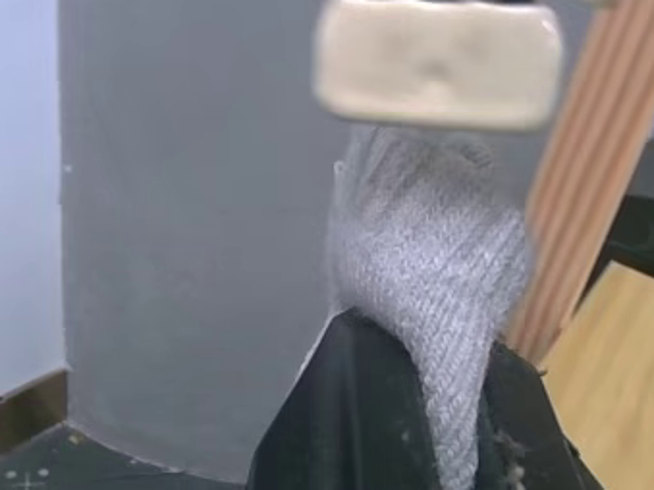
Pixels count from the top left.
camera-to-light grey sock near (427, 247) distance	78 millimetres
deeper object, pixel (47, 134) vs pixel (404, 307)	Pixel (47, 134)
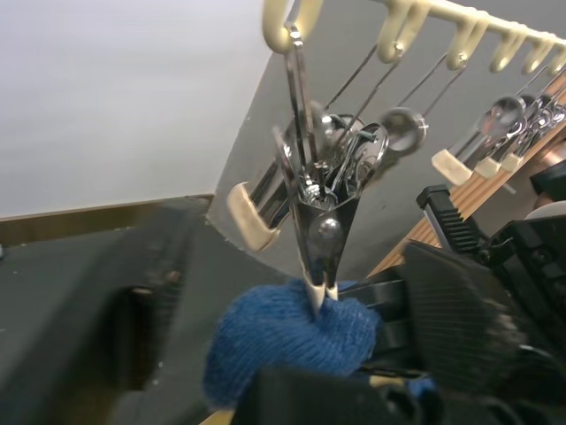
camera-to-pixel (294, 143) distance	107 millimetres
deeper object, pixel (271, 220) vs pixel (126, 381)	Pixel (271, 220)
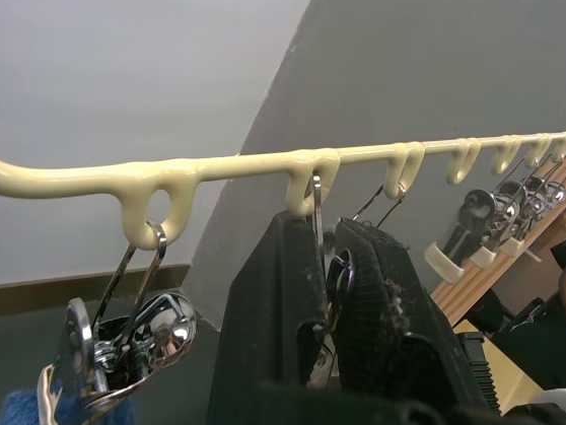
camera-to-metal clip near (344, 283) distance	80 millimetres
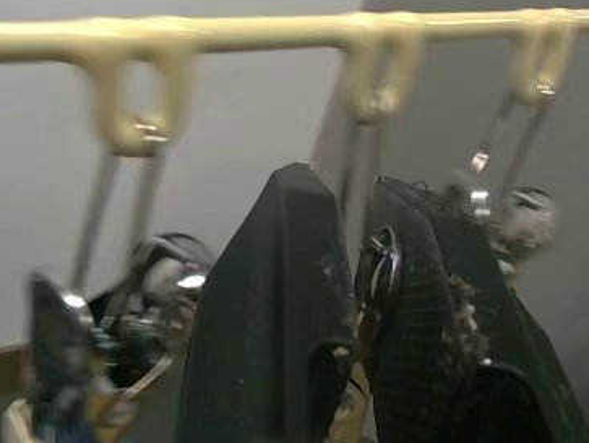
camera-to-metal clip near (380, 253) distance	87 millimetres
